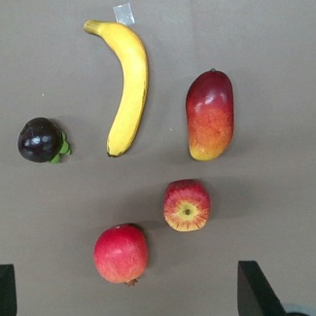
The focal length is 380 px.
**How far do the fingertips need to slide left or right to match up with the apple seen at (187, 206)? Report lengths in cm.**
5.5 cm right, roughly.

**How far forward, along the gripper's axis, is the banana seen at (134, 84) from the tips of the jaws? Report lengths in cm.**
34.5 cm in the pointing direction.

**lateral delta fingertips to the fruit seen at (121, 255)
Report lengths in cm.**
It comes to 3.3 cm left.

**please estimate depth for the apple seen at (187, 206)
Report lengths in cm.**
It's 49.7 cm away.

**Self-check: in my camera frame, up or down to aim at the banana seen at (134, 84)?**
Up, as the camera sees it.

